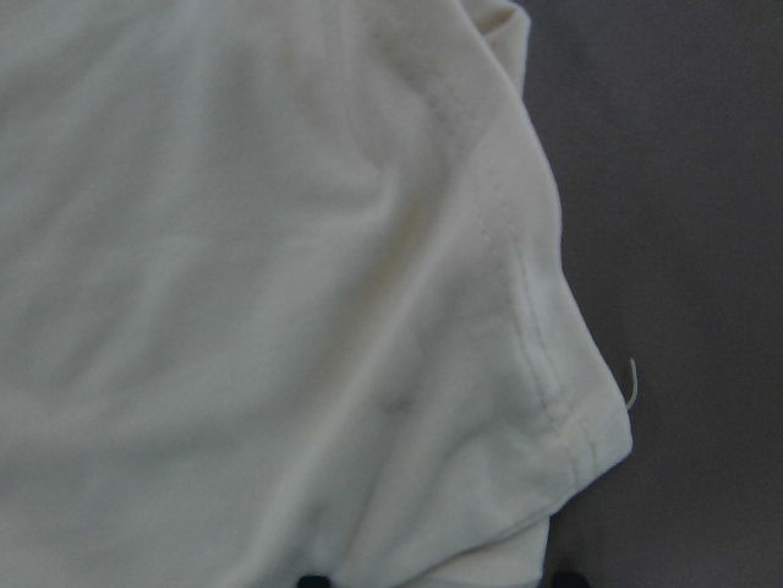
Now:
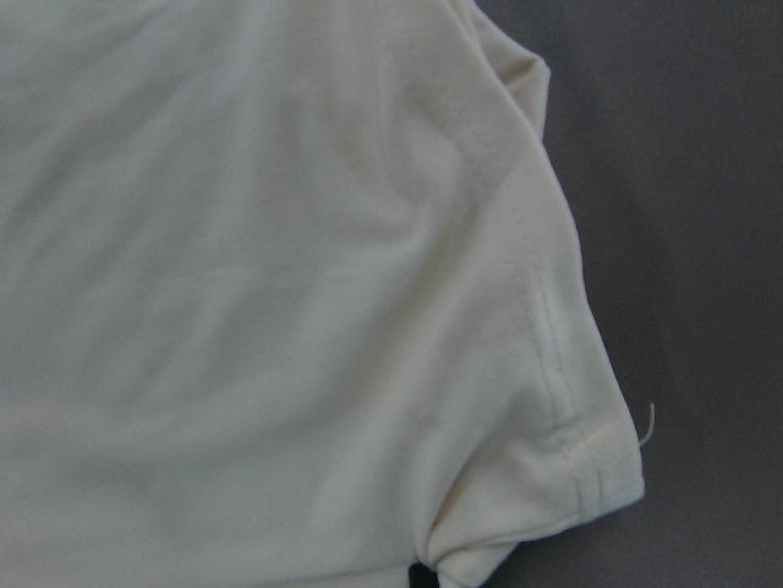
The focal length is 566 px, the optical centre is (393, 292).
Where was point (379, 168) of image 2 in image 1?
[343, 126]
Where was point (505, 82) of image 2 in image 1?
[482, 31]
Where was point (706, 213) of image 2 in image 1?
[703, 181]
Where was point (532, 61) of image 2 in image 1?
[512, 11]
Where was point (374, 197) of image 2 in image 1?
[338, 159]
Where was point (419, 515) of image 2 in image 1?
[382, 511]
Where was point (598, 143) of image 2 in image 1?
[586, 103]
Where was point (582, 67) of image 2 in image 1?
[569, 20]
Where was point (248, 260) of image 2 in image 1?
[197, 227]
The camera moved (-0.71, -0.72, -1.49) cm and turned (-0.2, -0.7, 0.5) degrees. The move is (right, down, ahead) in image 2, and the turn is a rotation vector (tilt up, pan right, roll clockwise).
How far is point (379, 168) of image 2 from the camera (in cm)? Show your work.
Match in image 1: (343, 126)
Lens distortion: small
Without the rotation = (343, 126) rotated by (0.2, 0.7, -0.5) degrees = (348, 124)
Shift in y = 124 − 168 = -44 px
Pixels from centre = 124 − 292 = -168 px
Depth = (focal length × move down − pixels from centre × move ahead) ÷ shift = (566 × (-0.72) − (-168) × (-1.49)) ÷ (-44) = (-407.52 − 250.32) ÷ (-44) = -657.84 ÷ (-44) = 15.0 cm
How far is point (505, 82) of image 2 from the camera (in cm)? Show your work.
Match in image 1: (482, 31)
Lens distortion: small
Without the rotation = (482, 31) rotated by (0.2, 0.7, -0.5) degrees = (487, 27)
Shift in y = 27 − 82 = -55 px
Pixels from centre = 27 − 292 = -265 px
Depth = (focal length × move down − pixels from centre × move ahead) ÷ shift = (566 × (-0.72) − (-265) × (-1.49)) ÷ (-55) = (-407.52 − 394.85) ÷ (-55) = -802.37 ÷ (-55) = 14.6 cm
